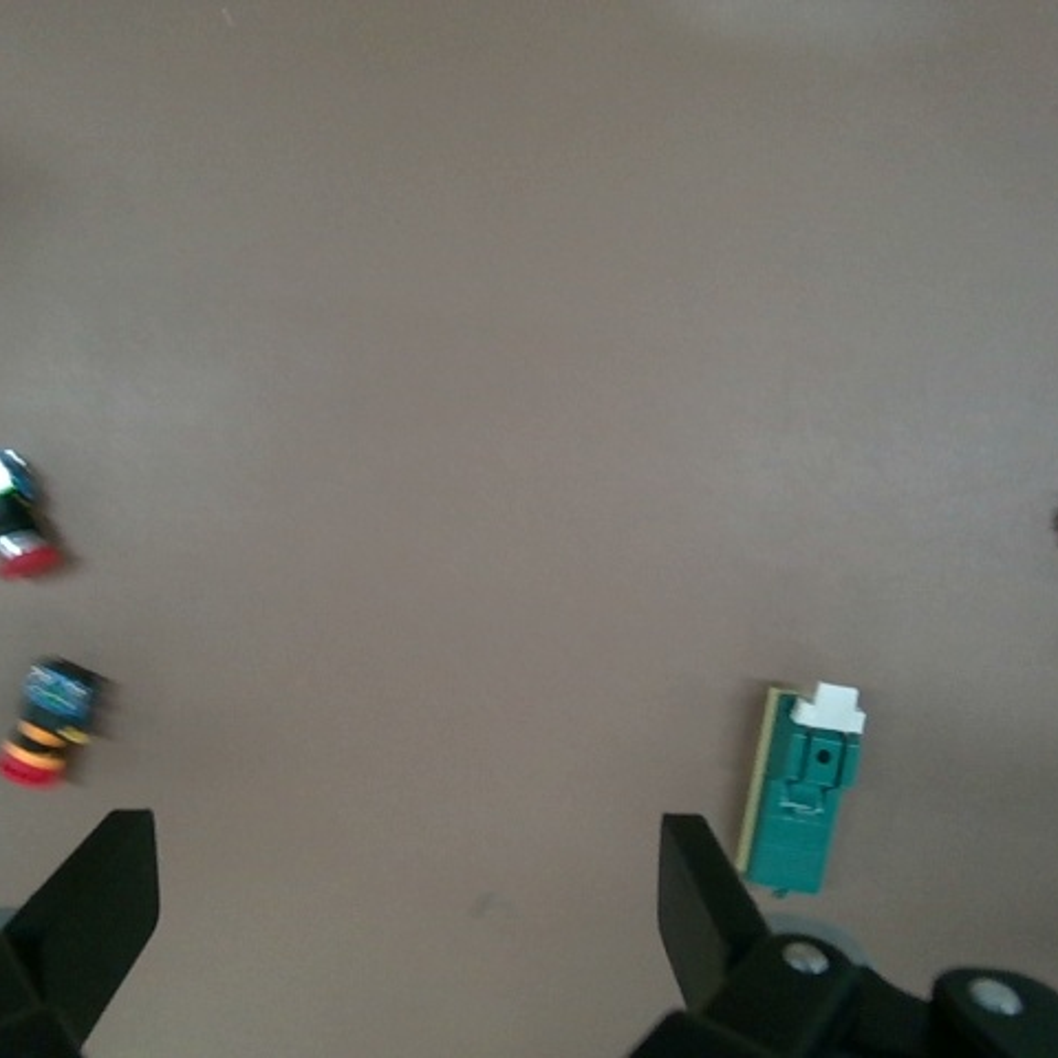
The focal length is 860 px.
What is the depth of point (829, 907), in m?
0.550
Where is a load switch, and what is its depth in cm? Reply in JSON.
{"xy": [803, 785], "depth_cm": 50.9}
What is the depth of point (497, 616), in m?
0.553
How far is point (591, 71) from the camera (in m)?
0.547
